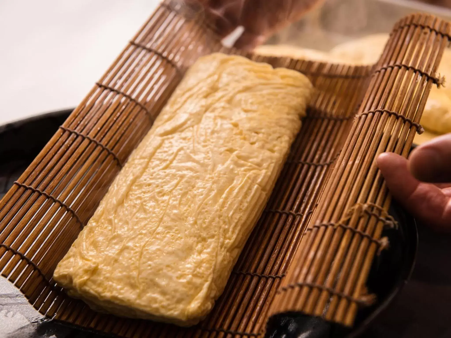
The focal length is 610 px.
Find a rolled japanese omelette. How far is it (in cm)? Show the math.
Position in the image: (189, 193)
Edges: (108, 310), (274, 69)
Apparent span = sqrt((274 - 108)^2 + (310 - 69)^2) = 293 px
Real span ≈ 16.5 cm
Depth = focal length * real span / apparent span = 610 * 16.5 / 293 = 34.4 cm
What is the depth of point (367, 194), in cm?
31.0
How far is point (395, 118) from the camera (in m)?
0.333
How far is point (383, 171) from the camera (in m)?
0.312
